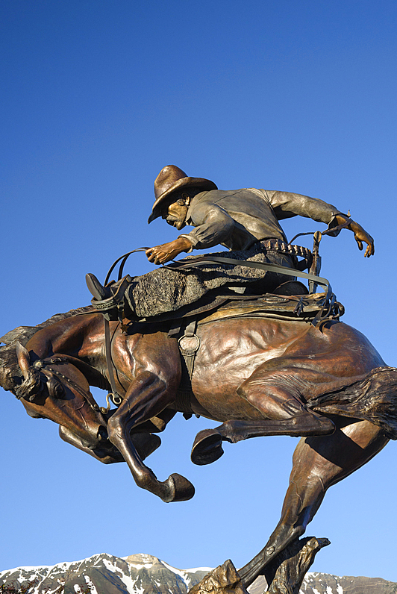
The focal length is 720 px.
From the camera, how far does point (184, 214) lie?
6.09 meters

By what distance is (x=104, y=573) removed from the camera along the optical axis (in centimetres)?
1333

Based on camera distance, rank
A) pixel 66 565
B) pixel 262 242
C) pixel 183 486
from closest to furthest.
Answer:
pixel 183 486 < pixel 262 242 < pixel 66 565

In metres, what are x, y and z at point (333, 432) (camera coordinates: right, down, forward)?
(0.92, 0.92, 4.87)

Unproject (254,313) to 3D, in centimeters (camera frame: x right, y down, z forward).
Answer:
(42, 12, 528)

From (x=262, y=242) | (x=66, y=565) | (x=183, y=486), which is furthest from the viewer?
(x=66, y=565)

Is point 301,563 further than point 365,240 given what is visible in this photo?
No

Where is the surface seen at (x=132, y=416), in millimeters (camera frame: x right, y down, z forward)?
(-457, 825, 4968)

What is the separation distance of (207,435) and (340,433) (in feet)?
3.98

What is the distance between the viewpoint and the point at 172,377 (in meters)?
5.13

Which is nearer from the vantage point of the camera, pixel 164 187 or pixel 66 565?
pixel 164 187

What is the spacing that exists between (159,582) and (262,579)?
939cm

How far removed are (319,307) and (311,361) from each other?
1.55 ft

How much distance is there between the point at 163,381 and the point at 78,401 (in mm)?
661

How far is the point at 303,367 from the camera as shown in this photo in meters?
4.83

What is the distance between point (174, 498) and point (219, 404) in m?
0.80

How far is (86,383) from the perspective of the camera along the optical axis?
5366 mm

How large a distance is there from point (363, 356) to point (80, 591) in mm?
5057

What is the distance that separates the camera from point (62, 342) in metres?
5.55

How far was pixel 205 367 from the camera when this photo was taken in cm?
521

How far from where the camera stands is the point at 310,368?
482 centimetres

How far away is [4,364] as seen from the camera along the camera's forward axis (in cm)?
533
